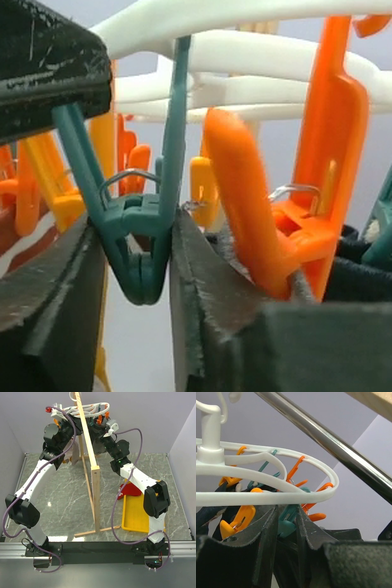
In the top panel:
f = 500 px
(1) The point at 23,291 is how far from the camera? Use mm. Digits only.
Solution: 84
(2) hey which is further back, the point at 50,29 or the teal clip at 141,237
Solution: teal clip at 141,237
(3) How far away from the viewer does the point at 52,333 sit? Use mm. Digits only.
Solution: 74
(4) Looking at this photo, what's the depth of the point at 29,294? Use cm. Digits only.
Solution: 8.3
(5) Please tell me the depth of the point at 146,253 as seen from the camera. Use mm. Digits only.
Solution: 131
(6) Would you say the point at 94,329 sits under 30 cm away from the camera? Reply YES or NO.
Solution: YES
